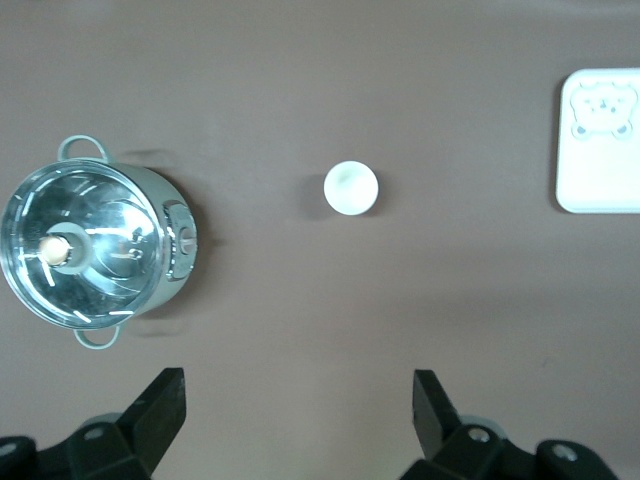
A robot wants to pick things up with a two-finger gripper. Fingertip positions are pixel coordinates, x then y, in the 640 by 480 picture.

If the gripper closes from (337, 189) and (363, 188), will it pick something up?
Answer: No

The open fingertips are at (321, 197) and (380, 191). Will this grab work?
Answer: Yes

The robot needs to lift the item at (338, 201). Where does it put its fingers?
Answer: [[322, 180], [378, 198]]

